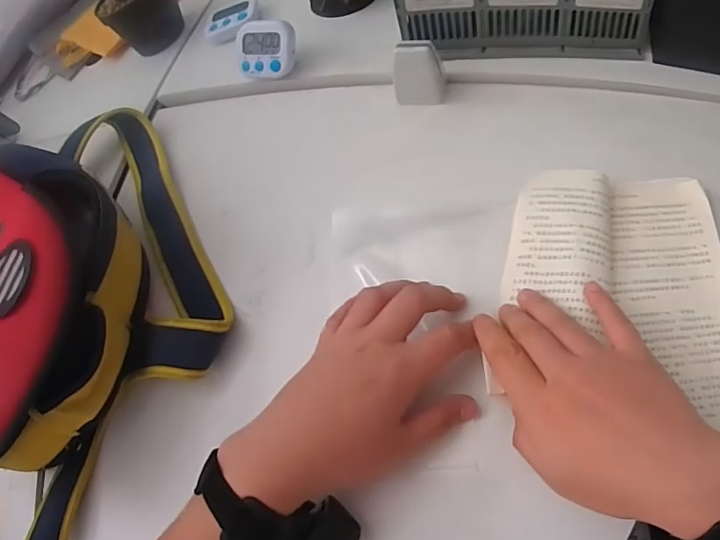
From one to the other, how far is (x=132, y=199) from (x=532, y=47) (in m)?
0.419

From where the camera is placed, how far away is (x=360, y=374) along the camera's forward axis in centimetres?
31.1

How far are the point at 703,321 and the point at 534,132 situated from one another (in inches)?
8.60

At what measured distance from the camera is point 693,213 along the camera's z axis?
0.350m

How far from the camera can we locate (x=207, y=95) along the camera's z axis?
1.837 feet

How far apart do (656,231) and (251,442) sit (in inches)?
12.41

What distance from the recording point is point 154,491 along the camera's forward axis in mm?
409

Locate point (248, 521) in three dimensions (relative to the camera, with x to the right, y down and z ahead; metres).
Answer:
(-0.070, 0.134, 0.273)

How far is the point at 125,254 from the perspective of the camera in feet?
1.437

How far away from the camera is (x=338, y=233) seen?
433mm

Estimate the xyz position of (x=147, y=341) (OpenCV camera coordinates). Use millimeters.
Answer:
(-184, 54, 432)

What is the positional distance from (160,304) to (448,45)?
1.135ft

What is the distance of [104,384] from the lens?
38.3cm

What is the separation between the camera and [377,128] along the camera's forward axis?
47.6 centimetres

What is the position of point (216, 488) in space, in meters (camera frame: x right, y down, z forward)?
(-0.089, 0.119, 0.285)

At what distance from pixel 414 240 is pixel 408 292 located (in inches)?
3.24

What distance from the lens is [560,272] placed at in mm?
349
